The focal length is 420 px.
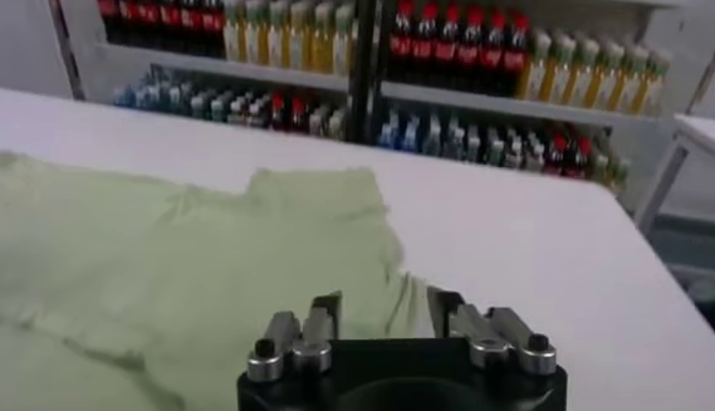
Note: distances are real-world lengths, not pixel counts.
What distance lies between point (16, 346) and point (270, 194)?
11.40 inches

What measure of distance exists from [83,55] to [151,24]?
42.4cm

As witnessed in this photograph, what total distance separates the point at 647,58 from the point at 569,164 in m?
0.375

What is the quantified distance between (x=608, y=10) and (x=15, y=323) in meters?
1.789

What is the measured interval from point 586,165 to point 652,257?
97.1 centimetres

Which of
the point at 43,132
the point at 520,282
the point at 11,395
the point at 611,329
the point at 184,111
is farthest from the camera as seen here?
the point at 184,111

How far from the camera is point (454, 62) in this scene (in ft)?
4.261

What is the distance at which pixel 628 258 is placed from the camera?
1.621ft

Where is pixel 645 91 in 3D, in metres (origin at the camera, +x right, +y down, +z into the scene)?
(0.882, -0.350, 1.230)

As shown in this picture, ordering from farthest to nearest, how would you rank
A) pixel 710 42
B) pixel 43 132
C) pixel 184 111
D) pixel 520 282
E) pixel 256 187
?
pixel 184 111, pixel 710 42, pixel 43 132, pixel 256 187, pixel 520 282

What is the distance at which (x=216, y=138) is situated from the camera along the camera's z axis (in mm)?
686

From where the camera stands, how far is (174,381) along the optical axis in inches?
12.26

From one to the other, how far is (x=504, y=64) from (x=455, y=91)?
0.549 ft

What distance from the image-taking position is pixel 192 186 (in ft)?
1.811

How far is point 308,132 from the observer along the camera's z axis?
1.494 metres

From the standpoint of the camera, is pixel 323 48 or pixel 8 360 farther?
pixel 323 48

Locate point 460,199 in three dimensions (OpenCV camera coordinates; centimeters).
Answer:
(14.7, -0.9, 58.6)

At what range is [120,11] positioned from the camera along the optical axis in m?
1.408

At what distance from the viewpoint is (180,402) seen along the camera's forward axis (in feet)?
0.982

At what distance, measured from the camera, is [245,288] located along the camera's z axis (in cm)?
40.1

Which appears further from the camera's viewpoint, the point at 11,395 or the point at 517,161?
the point at 517,161

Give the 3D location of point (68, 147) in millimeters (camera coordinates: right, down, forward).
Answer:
(-415, -83, 618)

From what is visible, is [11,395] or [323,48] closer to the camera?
[11,395]
